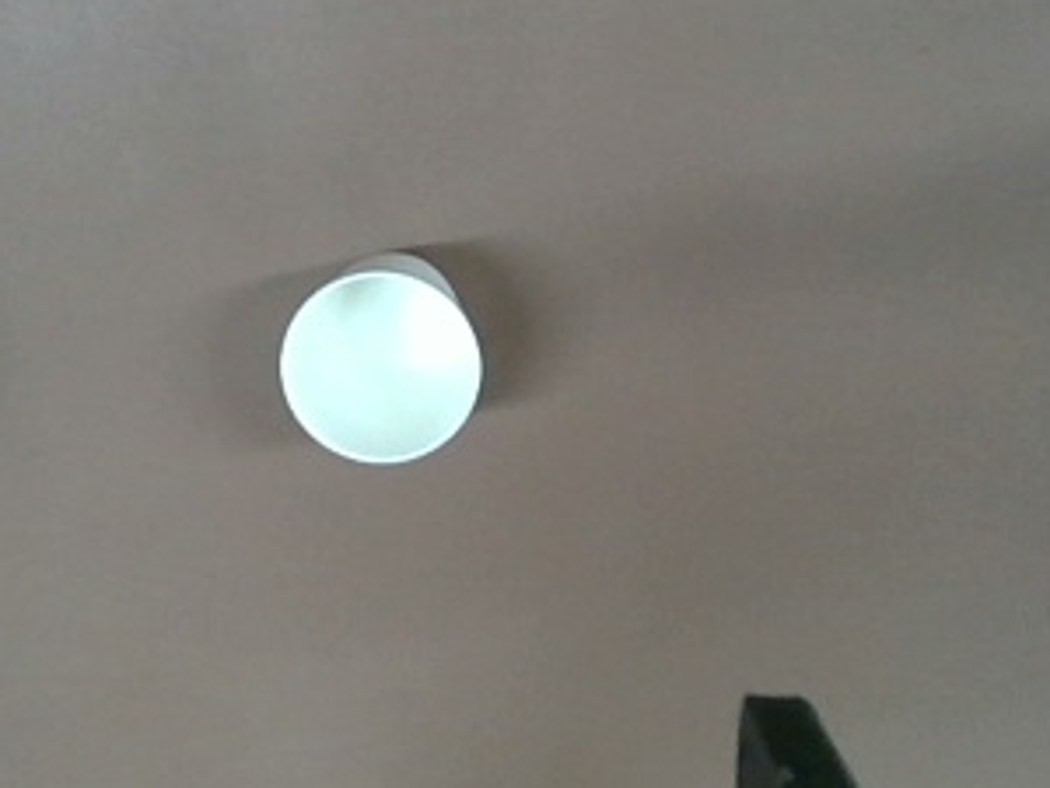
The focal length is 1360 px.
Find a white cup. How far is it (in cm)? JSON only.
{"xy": [379, 355], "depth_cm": 52.1}
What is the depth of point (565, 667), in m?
0.637
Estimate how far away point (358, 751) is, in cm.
65.0
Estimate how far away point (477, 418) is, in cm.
61.3
